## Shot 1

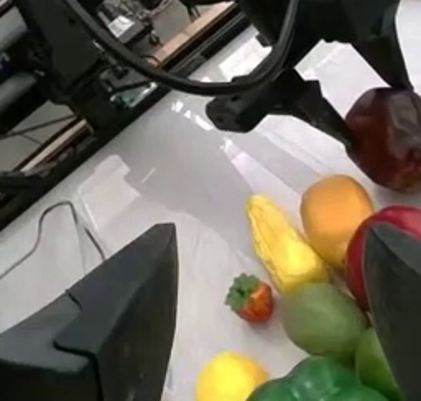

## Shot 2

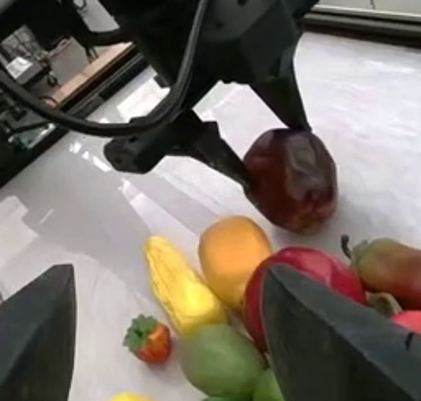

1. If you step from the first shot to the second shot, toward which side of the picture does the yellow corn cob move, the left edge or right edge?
Left edge
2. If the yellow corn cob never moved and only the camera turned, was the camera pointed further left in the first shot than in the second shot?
Yes
